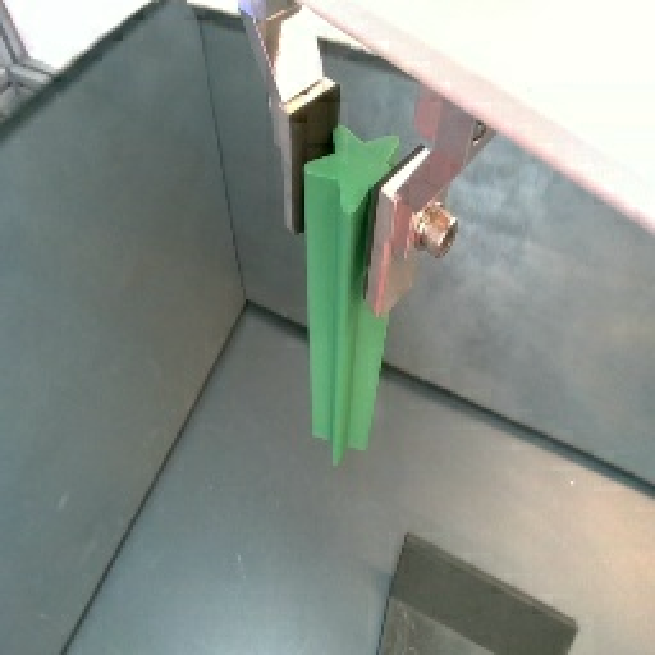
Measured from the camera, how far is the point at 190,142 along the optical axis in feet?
1.291

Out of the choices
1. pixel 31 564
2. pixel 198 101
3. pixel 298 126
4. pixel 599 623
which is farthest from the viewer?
pixel 198 101

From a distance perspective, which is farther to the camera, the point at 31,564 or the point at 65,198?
the point at 65,198

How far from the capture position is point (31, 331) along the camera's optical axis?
0.287 meters

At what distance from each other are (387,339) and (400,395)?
43 millimetres

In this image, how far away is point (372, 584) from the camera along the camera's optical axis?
0.312 m

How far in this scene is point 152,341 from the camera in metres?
0.349

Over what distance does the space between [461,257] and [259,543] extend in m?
0.257

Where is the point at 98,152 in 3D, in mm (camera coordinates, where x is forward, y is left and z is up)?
(331, 185, 112)

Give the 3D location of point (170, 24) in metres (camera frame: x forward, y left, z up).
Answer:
(0.386, 0.146, 0.224)

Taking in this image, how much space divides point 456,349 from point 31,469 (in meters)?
0.350

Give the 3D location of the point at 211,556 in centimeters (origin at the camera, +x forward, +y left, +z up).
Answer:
(31.9, 8.7, -13.6)

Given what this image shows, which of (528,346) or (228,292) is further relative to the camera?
(228,292)

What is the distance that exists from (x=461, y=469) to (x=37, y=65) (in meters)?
0.818

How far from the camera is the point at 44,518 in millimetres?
281

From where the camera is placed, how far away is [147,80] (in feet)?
1.202

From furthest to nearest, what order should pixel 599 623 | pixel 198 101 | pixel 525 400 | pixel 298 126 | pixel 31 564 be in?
1. pixel 198 101
2. pixel 525 400
3. pixel 599 623
4. pixel 31 564
5. pixel 298 126

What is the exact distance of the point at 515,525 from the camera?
0.334 metres

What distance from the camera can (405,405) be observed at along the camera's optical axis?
38.3 centimetres

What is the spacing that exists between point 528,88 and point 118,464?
0.340m

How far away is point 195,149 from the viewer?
397 mm

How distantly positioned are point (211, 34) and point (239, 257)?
6.64 inches

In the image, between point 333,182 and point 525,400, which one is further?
point 525,400
